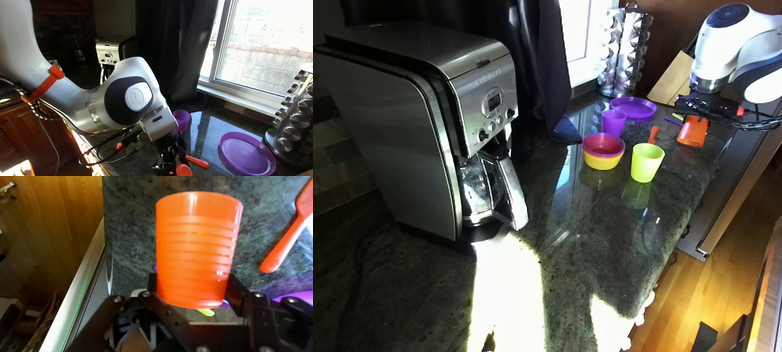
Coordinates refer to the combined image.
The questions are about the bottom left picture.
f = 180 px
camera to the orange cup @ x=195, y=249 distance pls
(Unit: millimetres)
Somewhere near 127 millimetres.

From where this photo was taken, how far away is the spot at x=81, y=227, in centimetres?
Looks like 151.3 centimetres.

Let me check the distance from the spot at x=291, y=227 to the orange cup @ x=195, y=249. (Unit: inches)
I'd say 5.5 inches.

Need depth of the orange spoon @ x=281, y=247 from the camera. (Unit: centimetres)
The depth is 21.5 centimetres.

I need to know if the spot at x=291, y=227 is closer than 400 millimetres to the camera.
yes

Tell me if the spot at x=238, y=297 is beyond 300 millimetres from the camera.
no

